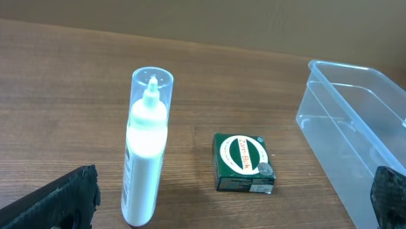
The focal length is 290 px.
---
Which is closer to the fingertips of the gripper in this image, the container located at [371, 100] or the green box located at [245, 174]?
green box
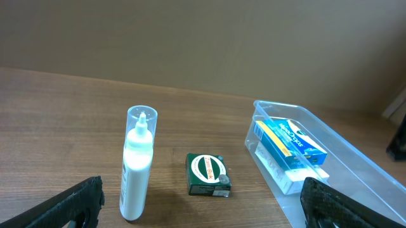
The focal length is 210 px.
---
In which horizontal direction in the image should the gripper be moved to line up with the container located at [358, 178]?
right
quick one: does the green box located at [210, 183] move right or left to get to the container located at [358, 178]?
right
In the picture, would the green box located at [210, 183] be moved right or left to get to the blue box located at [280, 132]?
right
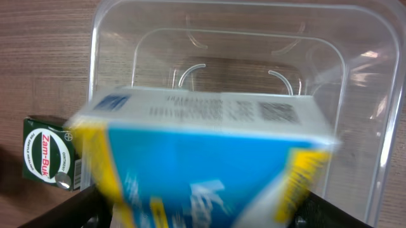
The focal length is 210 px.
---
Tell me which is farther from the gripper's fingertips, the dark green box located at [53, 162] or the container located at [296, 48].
dark green box
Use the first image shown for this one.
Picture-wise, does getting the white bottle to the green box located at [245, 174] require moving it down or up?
down
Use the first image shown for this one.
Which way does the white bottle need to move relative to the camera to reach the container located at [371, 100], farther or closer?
farther
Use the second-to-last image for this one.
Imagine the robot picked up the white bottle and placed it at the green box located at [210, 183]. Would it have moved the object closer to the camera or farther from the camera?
farther
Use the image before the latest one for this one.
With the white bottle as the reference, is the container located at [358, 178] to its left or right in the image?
right
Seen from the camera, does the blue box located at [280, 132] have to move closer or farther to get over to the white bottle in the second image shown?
closer
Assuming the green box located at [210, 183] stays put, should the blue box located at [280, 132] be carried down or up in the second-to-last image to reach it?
down
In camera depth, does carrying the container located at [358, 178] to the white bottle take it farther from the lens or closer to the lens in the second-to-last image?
closer
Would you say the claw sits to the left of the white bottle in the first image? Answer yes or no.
No
